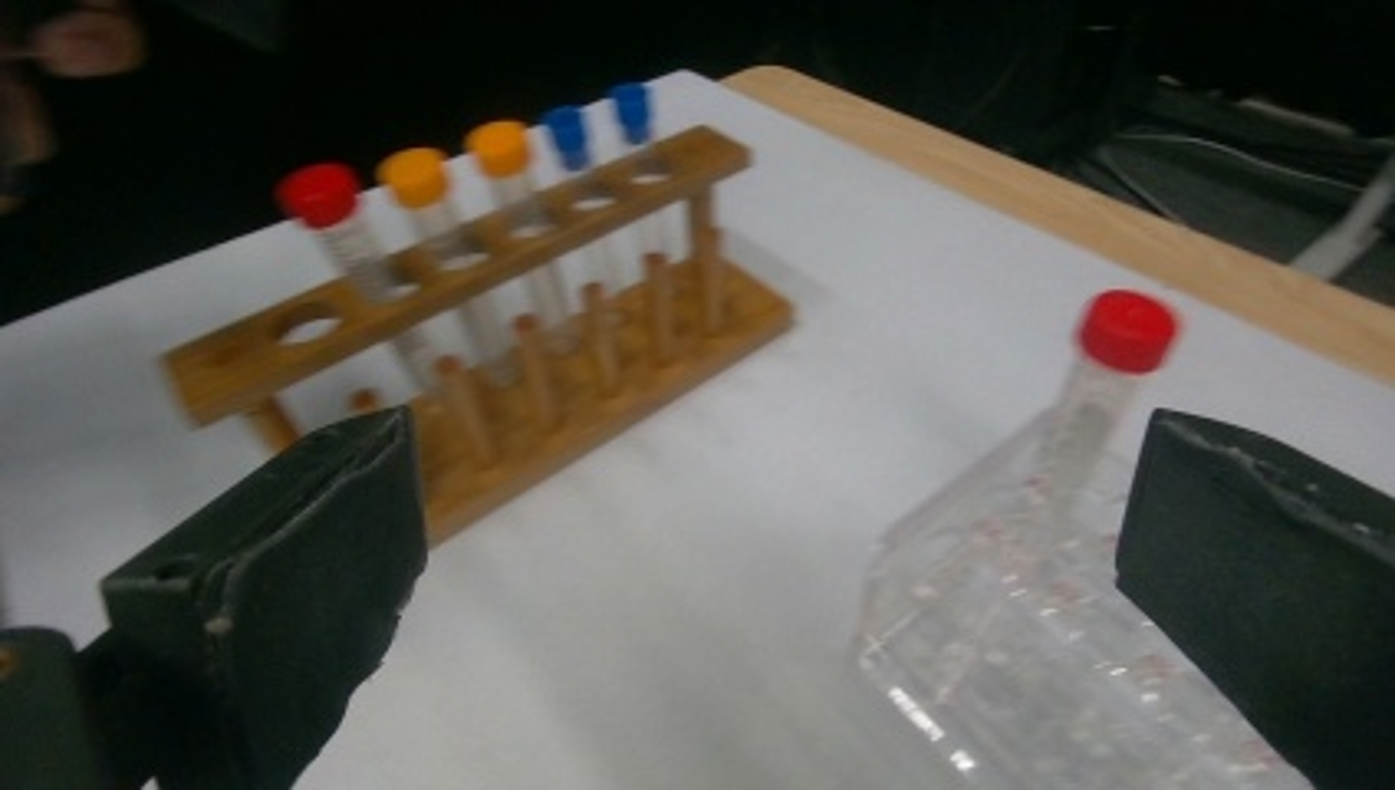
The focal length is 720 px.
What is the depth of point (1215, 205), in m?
1.519
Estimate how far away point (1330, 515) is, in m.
0.061
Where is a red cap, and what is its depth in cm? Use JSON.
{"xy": [1130, 324], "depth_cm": 16.9}
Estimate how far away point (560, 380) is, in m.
0.322
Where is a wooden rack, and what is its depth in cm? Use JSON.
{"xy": [501, 436], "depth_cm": 30.1}
